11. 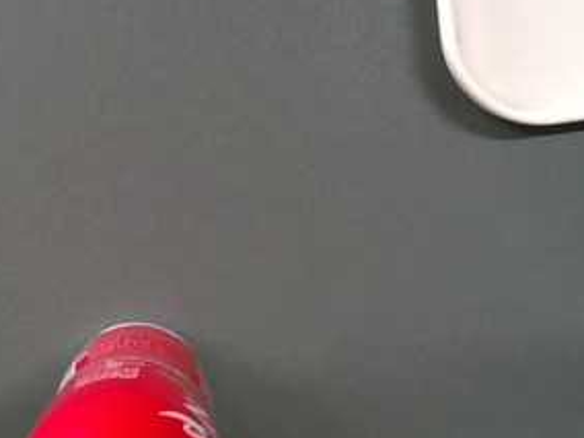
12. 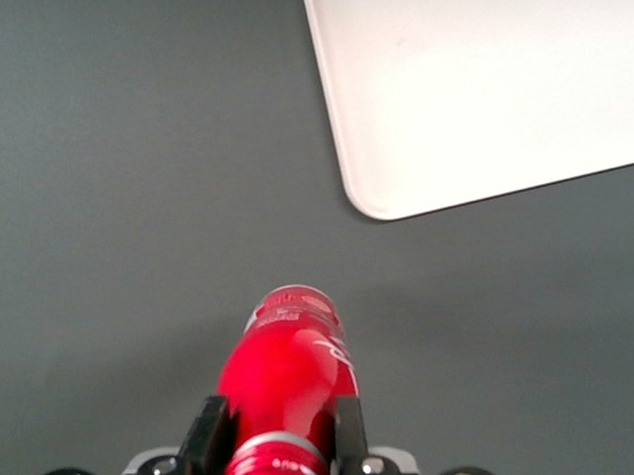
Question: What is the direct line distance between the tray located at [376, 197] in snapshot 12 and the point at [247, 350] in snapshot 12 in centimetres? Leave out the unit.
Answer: 25.3

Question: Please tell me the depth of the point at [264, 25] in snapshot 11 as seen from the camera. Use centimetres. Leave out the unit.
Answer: 28.5

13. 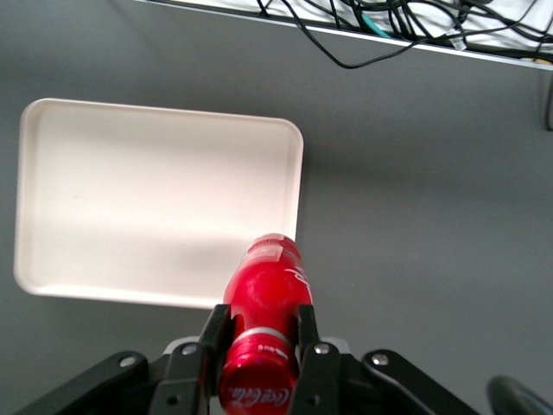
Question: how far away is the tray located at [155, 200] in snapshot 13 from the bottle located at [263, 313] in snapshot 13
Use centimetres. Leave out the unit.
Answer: 36.5

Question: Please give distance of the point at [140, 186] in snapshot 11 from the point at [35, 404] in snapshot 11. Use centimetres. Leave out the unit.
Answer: 8.8

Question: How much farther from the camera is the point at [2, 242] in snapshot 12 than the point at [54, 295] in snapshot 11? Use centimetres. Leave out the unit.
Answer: 10.9

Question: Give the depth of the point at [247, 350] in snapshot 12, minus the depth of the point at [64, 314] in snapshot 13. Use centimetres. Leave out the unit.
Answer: -29.2

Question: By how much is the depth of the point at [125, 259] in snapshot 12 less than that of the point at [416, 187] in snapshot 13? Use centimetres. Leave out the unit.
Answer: 7.6

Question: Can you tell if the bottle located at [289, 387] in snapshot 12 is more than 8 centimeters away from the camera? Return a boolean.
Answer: true

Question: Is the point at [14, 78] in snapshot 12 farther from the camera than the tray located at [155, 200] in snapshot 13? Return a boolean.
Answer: false

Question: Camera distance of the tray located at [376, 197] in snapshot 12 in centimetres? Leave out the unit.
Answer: 41.3

